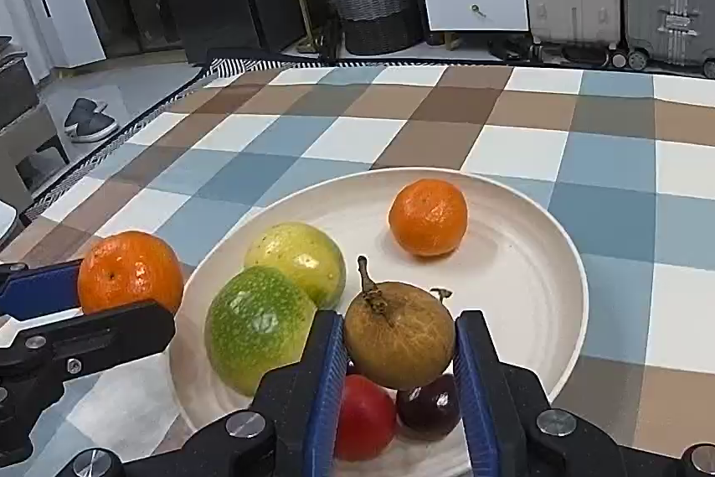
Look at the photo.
the cream plate at (x=514, y=267) distance from lens = 25.4 centimeters
depth at the green fruit at (x=258, y=319) = 18.1 centimeters
the red fruit at (x=365, y=429) or the small brown pear-like fruit at (x=398, y=331) farther away = the red fruit
the small brown pear-like fruit at (x=398, y=331) - width = 2.6 centimeters
